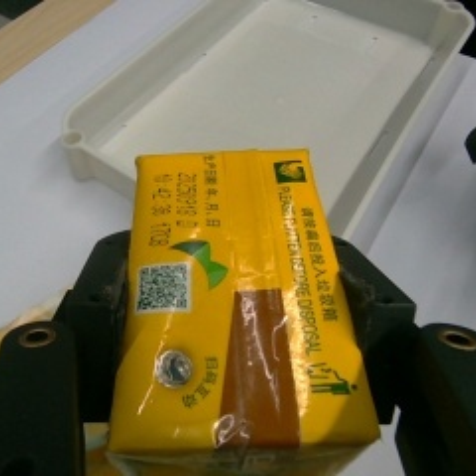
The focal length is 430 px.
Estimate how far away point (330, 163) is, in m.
0.324
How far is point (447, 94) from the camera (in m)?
0.366
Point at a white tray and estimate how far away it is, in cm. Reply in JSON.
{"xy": [270, 74], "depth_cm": 38.1}
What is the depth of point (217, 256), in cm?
8.6
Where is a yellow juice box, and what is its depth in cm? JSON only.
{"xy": [242, 399], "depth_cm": 7.0}
